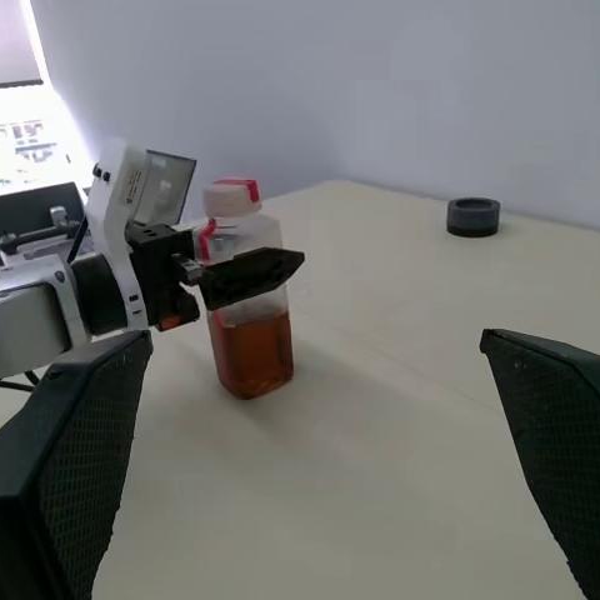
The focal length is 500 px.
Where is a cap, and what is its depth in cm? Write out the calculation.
Position in the image: (230, 196)
Endpoints: (204, 199), (258, 196)
Size in pixels = √((258 - 204)² + (199 - 196)²) = 54 px
Actual size ≈ 3.4 cm
Depth = focal length · actual size / size in pixels = 500 · 3.4 / 54 = 31.5 cm
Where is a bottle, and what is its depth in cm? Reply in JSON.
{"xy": [250, 331], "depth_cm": 34.5}
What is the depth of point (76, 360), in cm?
7.8
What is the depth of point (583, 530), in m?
0.071
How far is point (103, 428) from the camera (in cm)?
7.5
